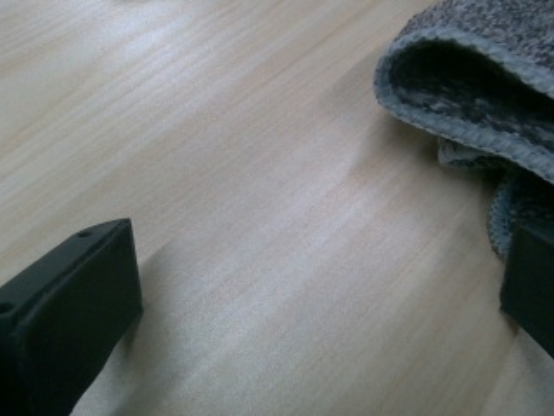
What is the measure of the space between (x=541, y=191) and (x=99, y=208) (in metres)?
0.126

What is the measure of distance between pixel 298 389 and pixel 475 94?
8.6 cm

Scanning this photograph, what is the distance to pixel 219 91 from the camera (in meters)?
0.133

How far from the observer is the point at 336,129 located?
12.5 centimetres

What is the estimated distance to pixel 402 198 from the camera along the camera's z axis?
11.3 centimetres

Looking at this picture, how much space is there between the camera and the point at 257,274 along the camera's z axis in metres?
0.103

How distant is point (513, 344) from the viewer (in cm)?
9.5

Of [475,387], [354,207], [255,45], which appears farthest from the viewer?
[255,45]

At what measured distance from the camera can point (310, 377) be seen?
9.2 cm

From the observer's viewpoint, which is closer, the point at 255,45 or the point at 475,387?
the point at 475,387

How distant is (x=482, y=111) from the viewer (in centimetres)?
9.2

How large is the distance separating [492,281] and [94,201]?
4.60 inches

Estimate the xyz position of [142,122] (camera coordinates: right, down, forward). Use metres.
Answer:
(-0.045, -0.029, 0.127)

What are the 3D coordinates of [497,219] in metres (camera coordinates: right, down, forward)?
(0.062, 0.003, 0.104)

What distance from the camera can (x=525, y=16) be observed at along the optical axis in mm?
101

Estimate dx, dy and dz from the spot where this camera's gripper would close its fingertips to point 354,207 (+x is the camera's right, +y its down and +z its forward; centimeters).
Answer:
(1.2, -0.8, -0.1)

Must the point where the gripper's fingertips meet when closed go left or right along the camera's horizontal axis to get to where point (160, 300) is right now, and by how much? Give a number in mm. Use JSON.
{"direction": "left", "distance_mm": 42}

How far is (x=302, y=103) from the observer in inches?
5.11

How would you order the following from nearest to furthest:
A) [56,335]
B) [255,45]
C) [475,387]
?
1. [56,335]
2. [475,387]
3. [255,45]

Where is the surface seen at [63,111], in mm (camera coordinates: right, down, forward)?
(-73, -33, 129)

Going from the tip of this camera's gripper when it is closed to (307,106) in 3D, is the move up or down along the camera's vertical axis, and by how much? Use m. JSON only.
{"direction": "up", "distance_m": 0.042}

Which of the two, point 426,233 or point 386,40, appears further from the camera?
point 386,40

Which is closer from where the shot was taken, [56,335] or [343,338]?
[56,335]

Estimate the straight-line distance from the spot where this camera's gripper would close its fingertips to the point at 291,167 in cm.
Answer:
2.2

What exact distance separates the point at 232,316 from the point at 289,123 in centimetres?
6.5

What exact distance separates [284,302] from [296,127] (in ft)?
0.190

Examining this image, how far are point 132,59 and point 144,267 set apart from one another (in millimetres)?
82
